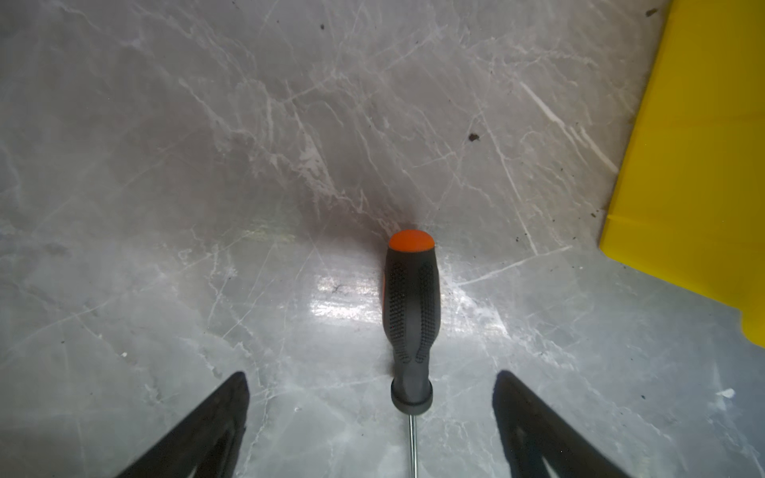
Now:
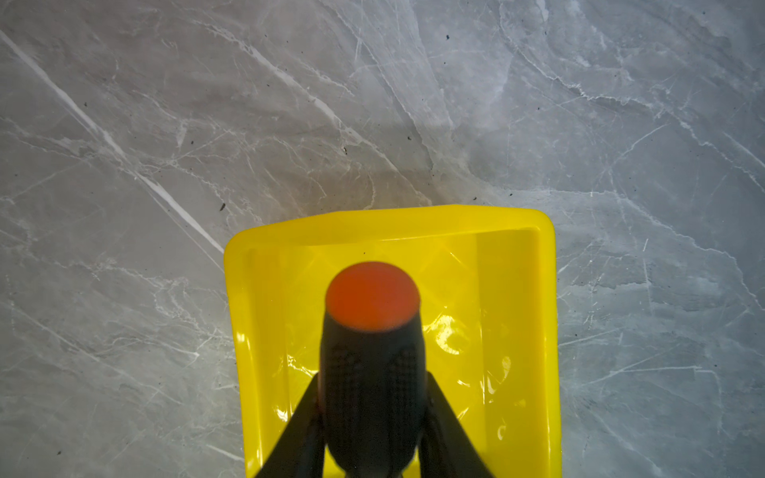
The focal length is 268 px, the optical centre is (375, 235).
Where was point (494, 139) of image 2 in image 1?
out of view
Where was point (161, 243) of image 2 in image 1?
out of view
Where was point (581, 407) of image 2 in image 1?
out of view
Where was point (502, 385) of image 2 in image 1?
out of view
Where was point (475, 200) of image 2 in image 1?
out of view
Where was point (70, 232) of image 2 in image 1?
out of view
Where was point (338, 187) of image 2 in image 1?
out of view
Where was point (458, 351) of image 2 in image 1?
out of view
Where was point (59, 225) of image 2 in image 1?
out of view
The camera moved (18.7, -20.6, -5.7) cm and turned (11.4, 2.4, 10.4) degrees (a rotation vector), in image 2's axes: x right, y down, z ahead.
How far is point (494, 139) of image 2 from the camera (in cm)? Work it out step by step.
In image 1: out of view, so can't triangulate
Estimated depth ≈ 23.0 cm
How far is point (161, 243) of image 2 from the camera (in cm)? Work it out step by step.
In image 1: out of view, so can't triangulate
Estimated depth ≈ 20.0 cm
